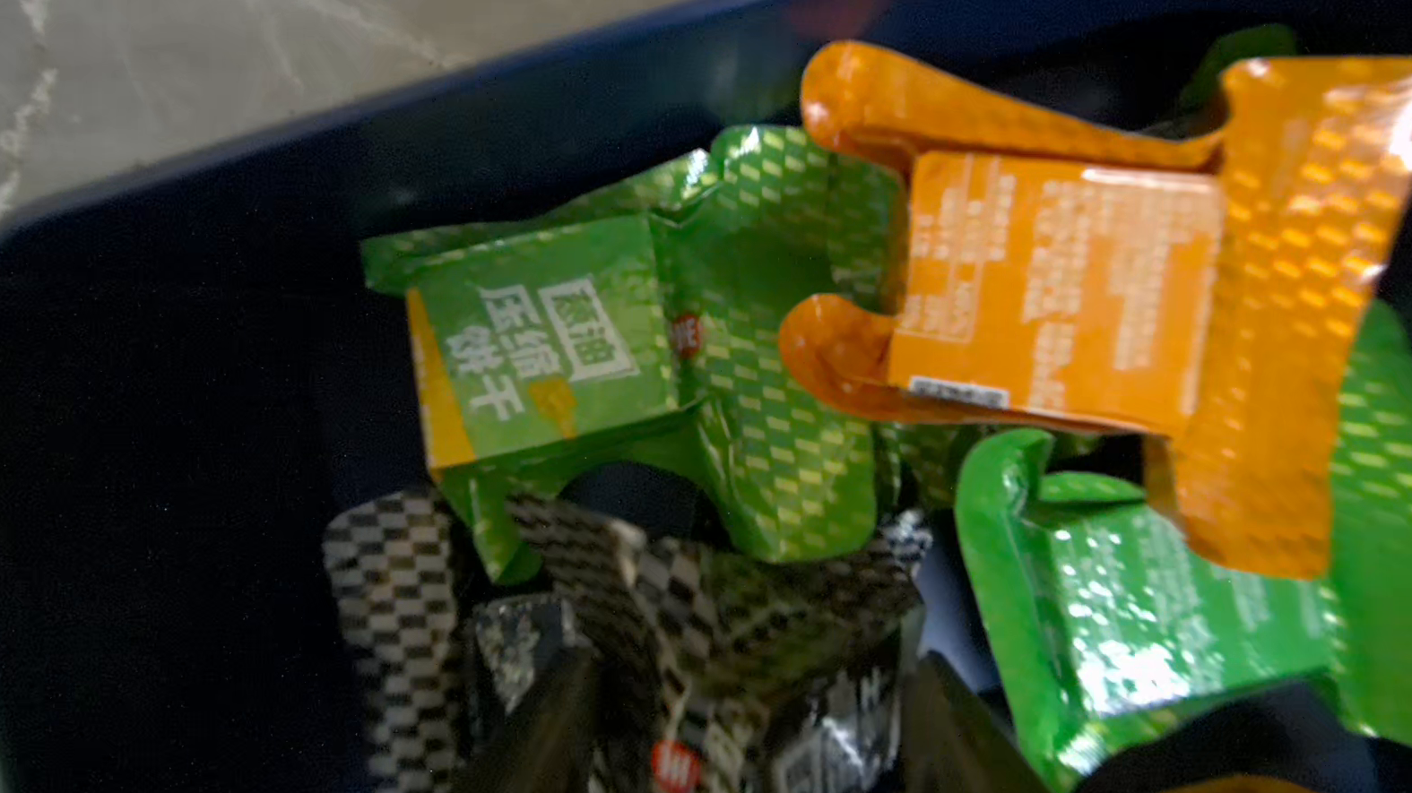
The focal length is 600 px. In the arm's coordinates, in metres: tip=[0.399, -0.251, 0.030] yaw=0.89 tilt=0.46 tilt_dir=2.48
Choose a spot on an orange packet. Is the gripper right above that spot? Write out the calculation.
Orange packet: pixel (1085, 270)
Going straight down, the gripper lands at: (737, 684)
Error right in the image ≈ 0.048 m
Error up in the image ≈ 0.060 m
Image right, in the arm's axes = (cos(yaw), sin(yaw)) = (cos(0.89), sin(0.89)) = (0.629, 0.777)
Image up, in the arm's axes = (-sin(yaw), cos(yaw)) = (-0.777, 0.629)
Move = error right × image right + error up × image up = 0.048 × (0.629, 0.777) + 0.060 × (-0.777, 0.629) = (-0.016, 0.075) m
New position = tip + move = (0.399, -0.251) + (-0.016, 0.075) = (0.383, -0.176) m
Distance to move = √((-0.016)² + 0.075²) = 0.077 m
Lined up (within 0.02 m)? 0.077 ≥ 0.02, so no
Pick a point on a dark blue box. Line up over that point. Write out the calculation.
Dark blue box: pixel (151, 380)
Going straight down, the gripper lands at: (737, 684)
Error right in the image ≈ -0.084 m
Error up in the image ≈ 0.047 m
Image right, in the arm's axes = (cos(yaw), sin(yaw)) = (cos(0.89), sin(0.89)) = (0.629, 0.777)
Image up, in the arm's axes = (-sin(yaw), cos(yaw)) = (-0.777, 0.629)
Move = error right × image right + error up × image up = -0.084 × (0.629, 0.777) + 0.047 × (-0.777, 0.629) = (-0.089, -0.036) m
New position = tip + move = (0.399, -0.251) + (-0.089, -0.036) = (0.310, -0.287) m
Distance to move = √((-0.089)² + (-0.036)²) = 0.096 m
Lined up before the move (within 0.02 m)? 0.096 ≥ 0.02, so no
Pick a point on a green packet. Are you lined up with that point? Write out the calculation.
Green packet: pixel (545, 345)
Going straight down, the gripper lands at: (737, 684)
Error right in the image ≈ -0.030 m
Error up in the image ≈ 0.051 m
Image right, in the arm's axes = (cos(yaw), sin(yaw)) = (cos(0.89), sin(0.89)) = (0.629, 0.777)
Image up, in the arm's axes = (-sin(yaw), cos(yaw)) = (-0.777, 0.629)
Move = error right × image right + error up × image up = -0.030 × (0.629, 0.777) + 0.051 × (-0.777, 0.629) = (-0.058, 0.009) m
New position = tip + move = (0.399, -0.251) + (-0.058, 0.009) = (0.341, -0.242) m
Distance to move = √((-0.058)² + 0.009²) = 0.059 m
Lined up (within 0.02 m)? 0.059 ≥ 0.02, so no
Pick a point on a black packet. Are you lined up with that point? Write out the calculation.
Black packet: pixel (711, 622)
Going straight down, the gripper lands at: (737, 684)
Error right in the image ≈ -0.003 m
Error up in the image ≈ 0.016 m
Image right, in the arm's axes = (cos(yaw), sin(yaw)) = (cos(0.89), sin(0.89)) = (0.629, 0.777)
Image up, in the arm's axes = (-sin(yaw), cos(yaw)) = (-0.777, 0.629)
Move = error right × image right + error up × image up = -0.003 × (0.629, 0.777) + 0.016 × (-0.777, 0.629) = (-0.014, 0.008) m
New position = tip + move = (0.399, -0.251) + (-0.014, 0.008) = (0.385, -0.243) m
Distance to move = √((-0.014)² + 0.008²) = 0.016 m
Lined up (within 0.02 m)? 0.016 < 0.02, so yes
